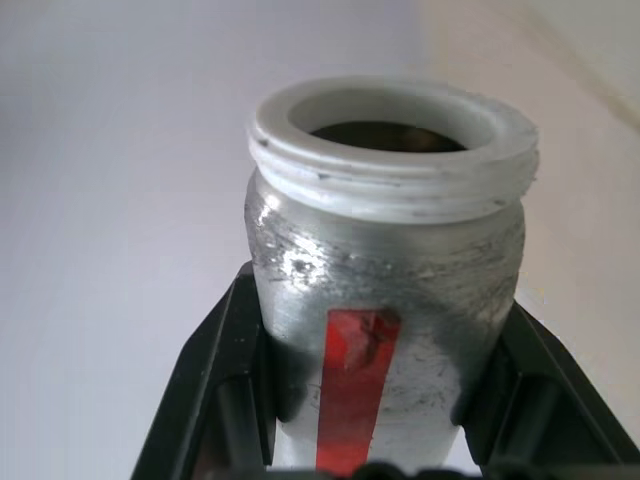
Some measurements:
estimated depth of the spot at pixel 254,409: 62 mm
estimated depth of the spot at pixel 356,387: 62 mm
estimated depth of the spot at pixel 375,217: 53 mm
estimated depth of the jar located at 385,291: 55 mm
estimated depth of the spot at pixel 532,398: 62 mm
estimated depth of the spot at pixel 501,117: 61 mm
